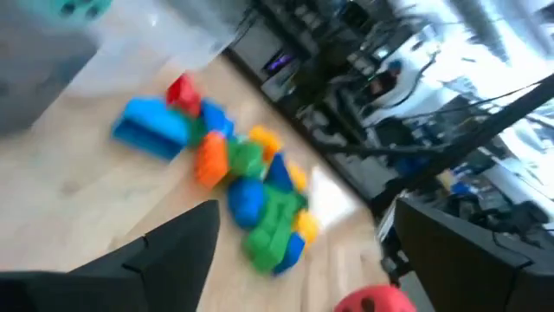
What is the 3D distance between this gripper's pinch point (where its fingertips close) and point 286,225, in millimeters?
225

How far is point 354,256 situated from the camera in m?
0.493

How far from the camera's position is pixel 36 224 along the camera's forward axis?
0.171 metres

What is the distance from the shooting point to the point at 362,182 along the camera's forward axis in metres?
0.827

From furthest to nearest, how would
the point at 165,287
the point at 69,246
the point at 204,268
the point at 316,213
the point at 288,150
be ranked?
1. the point at 288,150
2. the point at 316,213
3. the point at 69,246
4. the point at 204,268
5. the point at 165,287

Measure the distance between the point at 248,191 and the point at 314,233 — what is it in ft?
0.369

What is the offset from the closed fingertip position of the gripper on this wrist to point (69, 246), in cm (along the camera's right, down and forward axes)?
(-14.4, 3.7, 6.7)

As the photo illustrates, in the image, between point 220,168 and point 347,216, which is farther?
point 347,216

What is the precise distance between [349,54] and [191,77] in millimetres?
271

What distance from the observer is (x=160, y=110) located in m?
0.284

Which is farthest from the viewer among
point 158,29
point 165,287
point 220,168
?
point 158,29

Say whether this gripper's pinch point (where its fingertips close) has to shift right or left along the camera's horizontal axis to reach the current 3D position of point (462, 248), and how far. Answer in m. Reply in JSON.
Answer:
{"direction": "right", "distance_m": 0.037}

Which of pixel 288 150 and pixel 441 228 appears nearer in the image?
pixel 441 228

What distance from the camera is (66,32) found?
0.188 metres

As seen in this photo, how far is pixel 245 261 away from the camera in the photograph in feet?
0.939

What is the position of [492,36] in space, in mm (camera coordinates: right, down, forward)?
(2975, -1697, 3858)

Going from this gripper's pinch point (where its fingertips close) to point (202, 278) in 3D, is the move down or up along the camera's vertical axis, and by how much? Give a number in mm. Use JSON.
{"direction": "down", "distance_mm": 19}

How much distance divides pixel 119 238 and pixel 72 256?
0.033 m

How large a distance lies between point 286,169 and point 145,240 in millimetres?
325

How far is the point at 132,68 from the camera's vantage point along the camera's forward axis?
289mm

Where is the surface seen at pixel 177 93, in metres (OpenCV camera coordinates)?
(-0.127, -0.083, 0.352)

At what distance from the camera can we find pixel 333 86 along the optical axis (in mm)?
649

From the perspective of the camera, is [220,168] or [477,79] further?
[477,79]

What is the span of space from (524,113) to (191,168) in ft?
2.293

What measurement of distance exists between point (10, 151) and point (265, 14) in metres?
0.992

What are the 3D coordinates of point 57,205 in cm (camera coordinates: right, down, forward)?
(-14.9, 3.2, 18.7)

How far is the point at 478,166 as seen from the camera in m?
4.760
